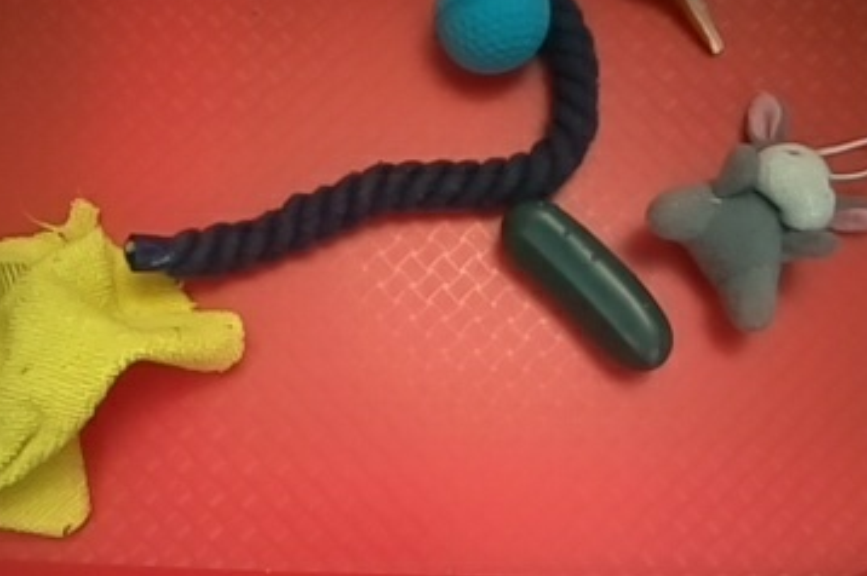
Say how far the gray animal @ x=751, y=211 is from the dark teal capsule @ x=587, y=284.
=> The distance is about 0.060 m.
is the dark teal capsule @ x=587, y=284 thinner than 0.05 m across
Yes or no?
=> Yes.
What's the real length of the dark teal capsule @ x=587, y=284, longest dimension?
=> 0.072 m.
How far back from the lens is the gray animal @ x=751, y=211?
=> It's roughly 0.264 m from the lens.
